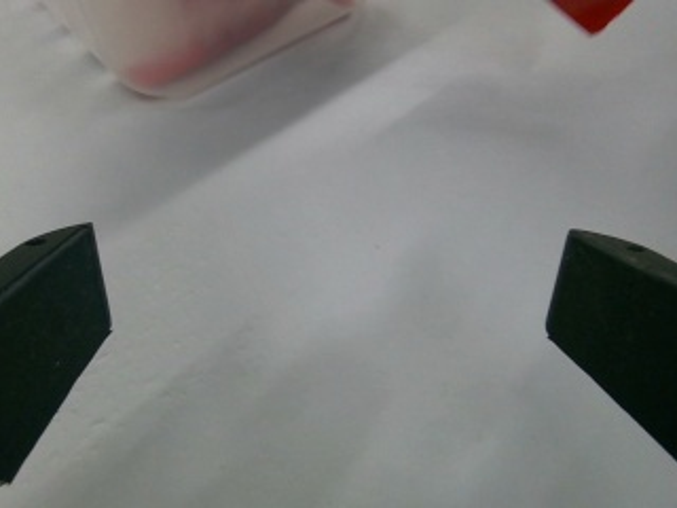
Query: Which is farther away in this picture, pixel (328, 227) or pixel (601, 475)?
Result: pixel (328, 227)
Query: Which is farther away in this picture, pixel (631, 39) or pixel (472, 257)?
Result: pixel (631, 39)
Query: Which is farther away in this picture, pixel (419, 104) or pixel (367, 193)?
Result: pixel (419, 104)
